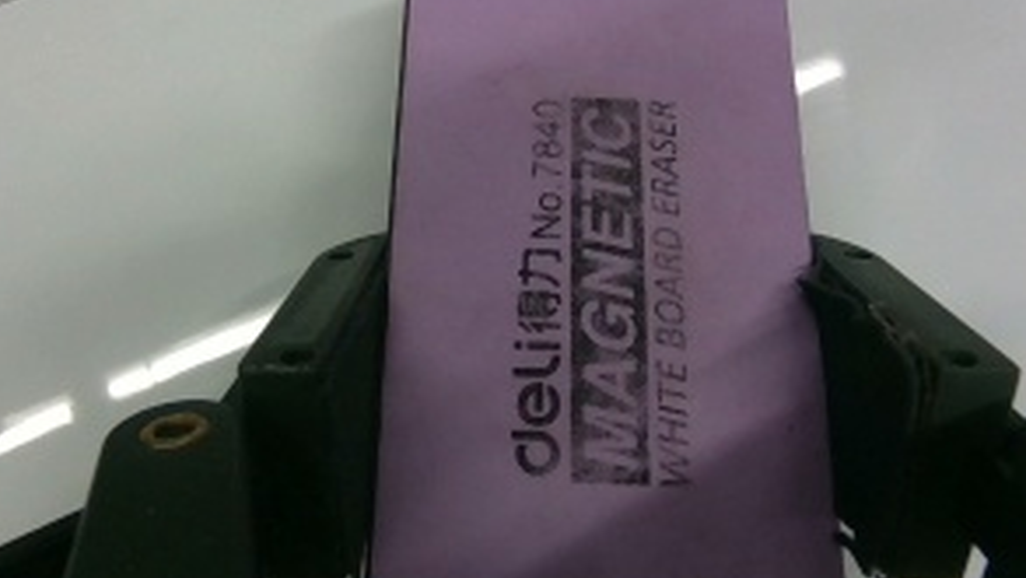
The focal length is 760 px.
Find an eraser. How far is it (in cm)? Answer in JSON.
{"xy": [604, 555], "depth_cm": 7.4}
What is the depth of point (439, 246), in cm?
8.3
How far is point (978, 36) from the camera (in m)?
0.133
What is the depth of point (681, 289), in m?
0.082
